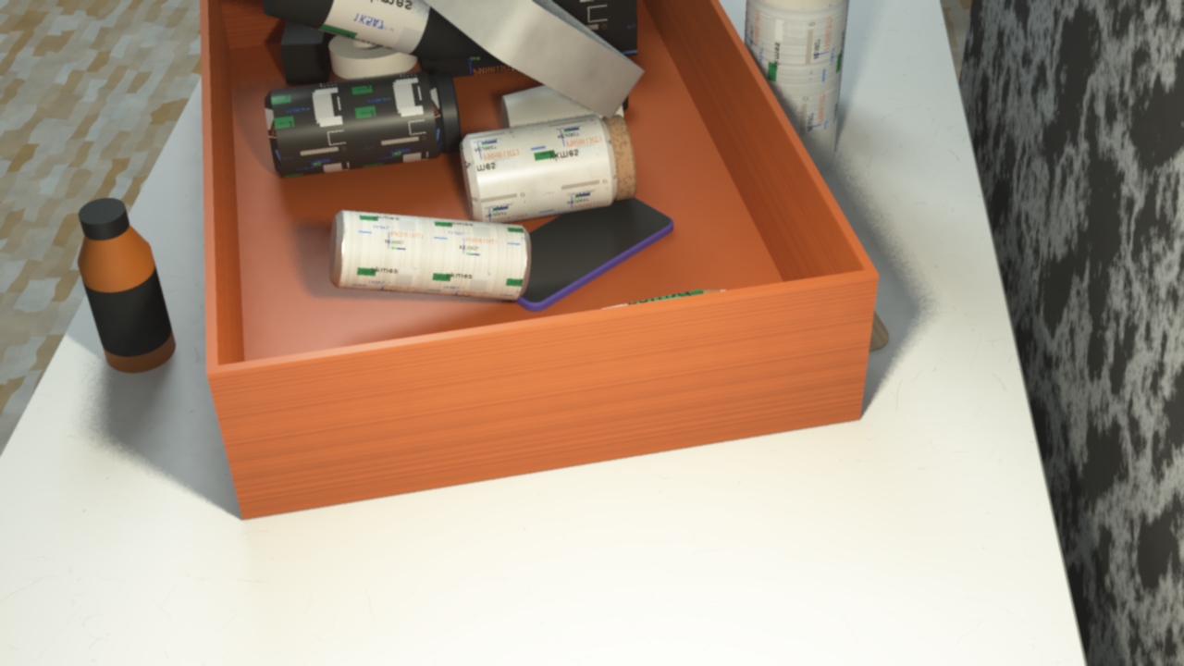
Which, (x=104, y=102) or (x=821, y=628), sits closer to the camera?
(x=821, y=628)

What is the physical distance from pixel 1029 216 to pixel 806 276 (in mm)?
308

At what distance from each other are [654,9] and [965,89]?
38.5 centimetres

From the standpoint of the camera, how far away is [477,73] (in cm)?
132.2

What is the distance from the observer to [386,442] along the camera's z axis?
910 mm

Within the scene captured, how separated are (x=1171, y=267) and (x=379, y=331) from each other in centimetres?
52.2

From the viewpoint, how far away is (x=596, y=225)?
1.136 meters

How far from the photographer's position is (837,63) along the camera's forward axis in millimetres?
1148

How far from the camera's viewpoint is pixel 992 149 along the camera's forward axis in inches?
55.51

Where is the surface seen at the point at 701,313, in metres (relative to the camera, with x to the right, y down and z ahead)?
(0.066, -0.012, 0.897)

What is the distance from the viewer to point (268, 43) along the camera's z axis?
1377 millimetres

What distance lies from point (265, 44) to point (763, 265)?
21.56 inches

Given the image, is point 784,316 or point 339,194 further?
point 339,194

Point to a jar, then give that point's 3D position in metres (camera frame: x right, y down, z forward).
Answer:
(363,123), at (-0.178, -0.163, 1.168)

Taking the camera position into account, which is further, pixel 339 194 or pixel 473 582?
pixel 339 194

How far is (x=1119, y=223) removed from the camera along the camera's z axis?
978mm

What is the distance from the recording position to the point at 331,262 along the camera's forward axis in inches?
40.47

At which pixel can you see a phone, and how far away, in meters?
[587,248], 1.114 meters

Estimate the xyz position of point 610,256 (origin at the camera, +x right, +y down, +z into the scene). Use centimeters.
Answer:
(1.4, -5.6, 110.6)
